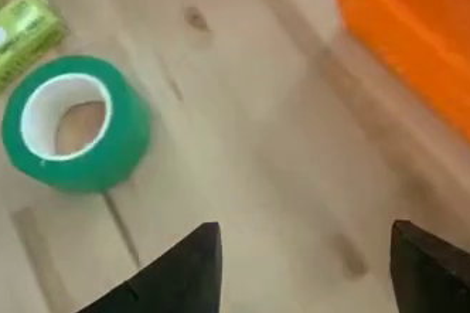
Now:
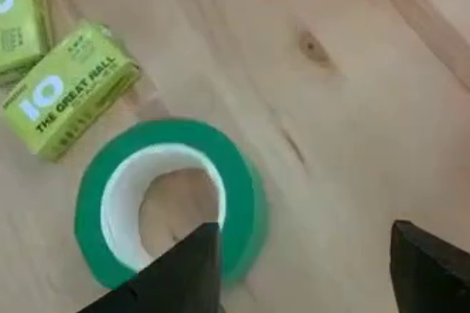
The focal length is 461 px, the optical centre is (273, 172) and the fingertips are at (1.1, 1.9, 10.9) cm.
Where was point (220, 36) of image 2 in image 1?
[130, 5]
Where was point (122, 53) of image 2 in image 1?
[53, 14]
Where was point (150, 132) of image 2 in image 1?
[62, 65]
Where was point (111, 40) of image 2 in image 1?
[45, 4]
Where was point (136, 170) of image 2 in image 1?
[51, 93]
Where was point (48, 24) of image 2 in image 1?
out of view
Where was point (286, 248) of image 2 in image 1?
[162, 157]
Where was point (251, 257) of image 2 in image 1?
[134, 161]
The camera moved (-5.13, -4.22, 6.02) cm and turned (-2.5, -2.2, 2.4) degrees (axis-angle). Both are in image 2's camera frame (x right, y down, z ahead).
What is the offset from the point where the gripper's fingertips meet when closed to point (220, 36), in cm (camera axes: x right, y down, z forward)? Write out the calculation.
Same point in image 1: (130, 5)
Lens distortion: small
Corrected for the turn = (130, 5) rotated by (2.5, 2.2, -2.4) degrees = (140, -10)
Parallax in x = 140 - 220 = -80 px
Pixels from centre = 140 - 273 = -133 px
Depth = (focal length · move right - pixels from centre · move ahead) / parallax = (461 · (-5.13) - (-133) · 6.02) / (-80) = (-2364.93 - (-800.66)) / (-80) = -1564.27 / (-80) = 19.6 cm
Right of the camera = (x - centre x) · depth / focal length = (220 - 273) · 19.6 / 461 = -2.3 cm
Down from the camera = (y - centre y) · depth / focal length = (36 - 172) · 19.6 / 461 = -5.8 cm
Offset = (right, down, depth) - fingertips = (-2.3, -5.8, 19.6) - (1.1, 1.9, 10.9) = (-3.4, -7.7, 8.7) cm
Between the fingers? no
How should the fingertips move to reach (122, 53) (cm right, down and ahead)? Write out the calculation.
Same point in image 1: (53, 14)
Lens distortion: small
Corrected for the turn = (53, 14) rotated by (2.5, 2.2, -2.4) degrees = (64, 3)
Parallax in x = 64 - 122 = -58 px
Pixels from centre = 64 - 273 = -209 px
Depth = (focal length · move right - pixels from centre · move ahead) / parallax = (461 · (-5.13) - (-209) · 6.02) / (-58) = (-2364.93 - (-1258.18)) / (-58) = -1106.75 / (-58) = 19.1 cm
Right of the camera = (x - centre x) · depth / focal length = (122 - 273) · 19.1 / 461 = -6.3 cm
Down from the camera = (y - centre y) · depth / focal length = (53 - 172) · 19.1 / 461 = -4.9 cm
Offset = (right, down, depth) - fingertips = (-6.3, -4.9, 19.1) - (1.1, 1.9, 10.9) = (-7.4, -6.8, 8.2) cm
Between the fingers? no
